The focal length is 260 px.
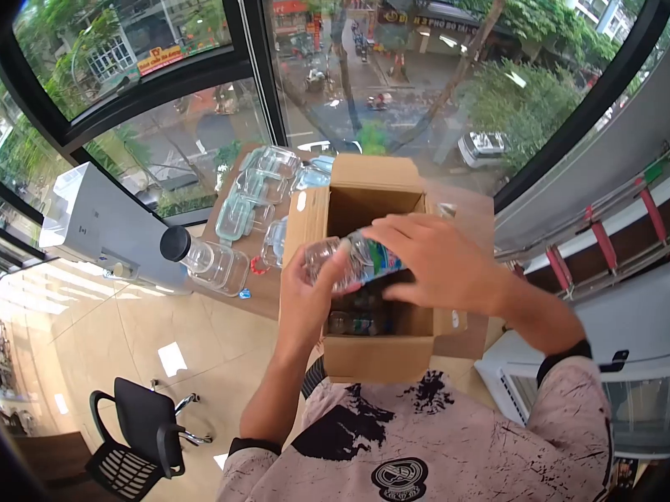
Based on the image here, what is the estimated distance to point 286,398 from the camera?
0.306 meters

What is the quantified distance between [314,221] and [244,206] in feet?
1.471

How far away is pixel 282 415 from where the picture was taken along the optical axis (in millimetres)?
316

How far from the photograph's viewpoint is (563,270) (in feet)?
2.791

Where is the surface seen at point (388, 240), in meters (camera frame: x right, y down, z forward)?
(0.053, -0.010, 0.252)

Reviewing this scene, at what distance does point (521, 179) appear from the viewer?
2.994 ft

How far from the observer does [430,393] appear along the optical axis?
1.257 ft

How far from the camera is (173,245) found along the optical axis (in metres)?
0.487

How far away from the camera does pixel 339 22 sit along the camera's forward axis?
10.060 feet

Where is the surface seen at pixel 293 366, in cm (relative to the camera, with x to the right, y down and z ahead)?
(-5.1, 13.9, 28.4)

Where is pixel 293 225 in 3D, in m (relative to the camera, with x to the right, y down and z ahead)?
(-0.068, -0.041, 0.424)

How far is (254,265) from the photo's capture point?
0.742 m

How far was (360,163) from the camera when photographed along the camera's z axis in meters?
0.441
